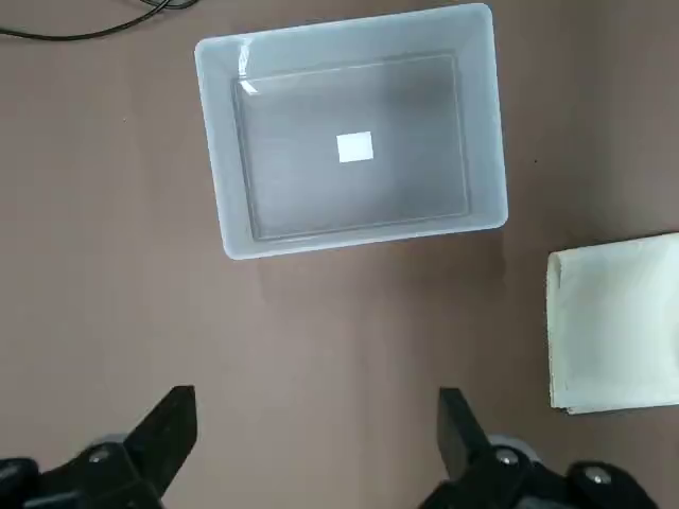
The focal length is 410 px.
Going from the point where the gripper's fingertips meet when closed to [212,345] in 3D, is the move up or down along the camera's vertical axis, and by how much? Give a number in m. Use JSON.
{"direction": "down", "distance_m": 0.069}

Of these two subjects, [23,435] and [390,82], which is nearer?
[390,82]

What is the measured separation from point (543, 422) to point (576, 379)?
0.080 m

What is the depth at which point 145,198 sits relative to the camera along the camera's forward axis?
56.1 centimetres

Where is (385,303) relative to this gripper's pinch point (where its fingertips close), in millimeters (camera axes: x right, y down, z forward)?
(70, 10, 417)

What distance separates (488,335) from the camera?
0.576 meters

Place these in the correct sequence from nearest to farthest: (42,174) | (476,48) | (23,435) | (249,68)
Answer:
1. (476,48)
2. (249,68)
3. (42,174)
4. (23,435)

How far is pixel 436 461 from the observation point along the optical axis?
1.950 feet

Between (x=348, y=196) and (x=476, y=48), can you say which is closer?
(x=476, y=48)

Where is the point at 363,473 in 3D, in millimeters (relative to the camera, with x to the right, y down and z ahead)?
(32, 312, 598)

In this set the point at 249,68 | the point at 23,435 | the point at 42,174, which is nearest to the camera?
the point at 249,68

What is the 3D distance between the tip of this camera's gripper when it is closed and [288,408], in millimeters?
468

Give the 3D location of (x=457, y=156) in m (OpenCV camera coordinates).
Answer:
(0.157, -0.141, 0.555)

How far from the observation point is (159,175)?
0.557 m

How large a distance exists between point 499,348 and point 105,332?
21.95 inches

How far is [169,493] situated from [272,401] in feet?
0.698

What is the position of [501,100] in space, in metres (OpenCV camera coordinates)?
(0.213, -0.213, 0.544)

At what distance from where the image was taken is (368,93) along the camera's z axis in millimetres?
546

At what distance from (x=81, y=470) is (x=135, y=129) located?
21.86 inches

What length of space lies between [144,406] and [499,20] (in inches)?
28.40

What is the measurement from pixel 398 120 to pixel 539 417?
0.464 m

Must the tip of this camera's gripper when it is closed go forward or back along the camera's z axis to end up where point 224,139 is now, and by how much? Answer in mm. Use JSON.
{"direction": "forward", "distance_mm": 339}

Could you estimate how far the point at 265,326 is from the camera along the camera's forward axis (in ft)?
1.896

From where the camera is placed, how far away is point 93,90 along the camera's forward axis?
1.790ft

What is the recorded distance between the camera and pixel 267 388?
0.587 m

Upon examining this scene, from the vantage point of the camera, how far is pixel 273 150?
1.820 ft
